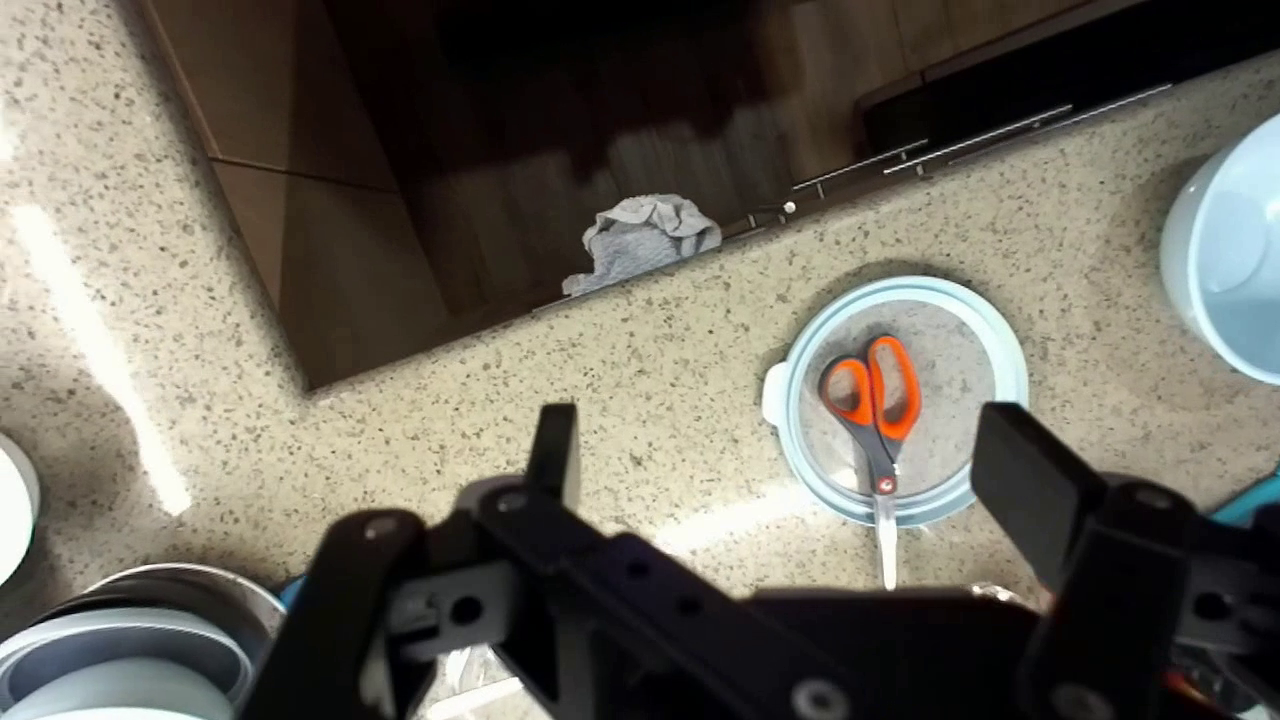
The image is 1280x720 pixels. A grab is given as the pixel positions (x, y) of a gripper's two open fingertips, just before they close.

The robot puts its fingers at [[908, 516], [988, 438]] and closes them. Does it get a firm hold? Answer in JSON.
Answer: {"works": false, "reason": "finger_hits_object"}

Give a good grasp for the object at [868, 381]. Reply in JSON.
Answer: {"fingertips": [[841, 448], [923, 367]]}

